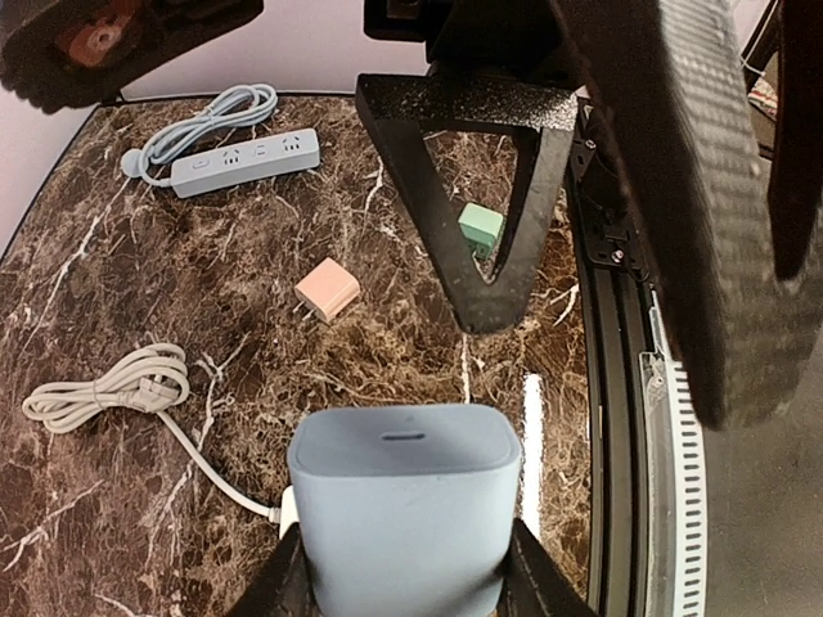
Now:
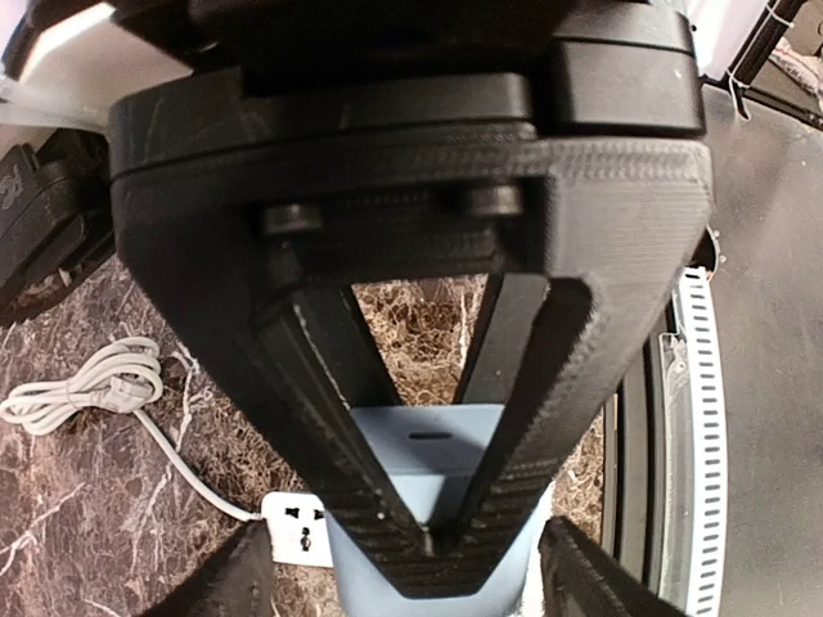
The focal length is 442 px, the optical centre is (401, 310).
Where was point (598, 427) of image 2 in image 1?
[585, 433]
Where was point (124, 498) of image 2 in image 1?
[142, 494]
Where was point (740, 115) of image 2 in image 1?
hidden
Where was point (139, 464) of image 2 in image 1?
[160, 463]
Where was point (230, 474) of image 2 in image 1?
[249, 473]
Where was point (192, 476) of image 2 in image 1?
[213, 472]
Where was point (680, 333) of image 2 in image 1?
[658, 352]
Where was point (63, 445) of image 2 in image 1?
[83, 444]
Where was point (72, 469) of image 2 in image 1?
[91, 467]
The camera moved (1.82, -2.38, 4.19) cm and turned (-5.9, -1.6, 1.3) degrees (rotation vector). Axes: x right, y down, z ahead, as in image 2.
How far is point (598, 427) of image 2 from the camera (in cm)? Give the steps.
Match in image 1: (585, 433)
Lens distortion: too large to triangulate
Depth ~ 31.3 cm
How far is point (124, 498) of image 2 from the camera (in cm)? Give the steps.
Match in image 1: (142, 494)
Lens distortion: too large to triangulate
Depth ~ 28.8 cm
